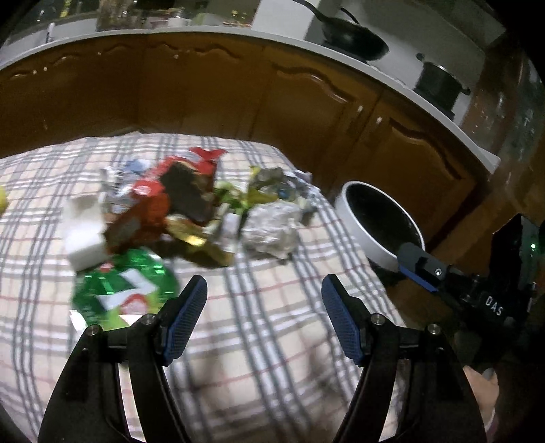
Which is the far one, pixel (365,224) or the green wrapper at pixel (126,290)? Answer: pixel (365,224)
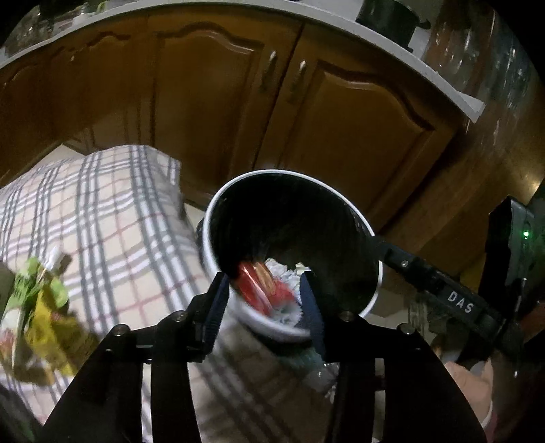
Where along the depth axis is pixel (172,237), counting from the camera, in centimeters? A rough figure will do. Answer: 18 cm
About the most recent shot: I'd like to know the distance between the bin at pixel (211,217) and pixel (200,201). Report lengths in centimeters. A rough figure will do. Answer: 64 cm
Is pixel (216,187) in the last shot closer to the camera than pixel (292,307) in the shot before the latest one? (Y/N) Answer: N
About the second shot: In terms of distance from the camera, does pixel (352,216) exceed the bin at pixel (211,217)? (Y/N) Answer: Y
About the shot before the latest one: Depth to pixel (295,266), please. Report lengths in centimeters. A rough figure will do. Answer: 23 cm
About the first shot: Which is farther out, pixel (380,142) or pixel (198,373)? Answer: pixel (380,142)
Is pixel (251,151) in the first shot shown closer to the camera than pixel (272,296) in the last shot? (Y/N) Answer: N
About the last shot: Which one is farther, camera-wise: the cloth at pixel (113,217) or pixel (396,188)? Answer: pixel (396,188)
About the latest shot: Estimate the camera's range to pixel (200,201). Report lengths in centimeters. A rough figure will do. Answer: 79 cm
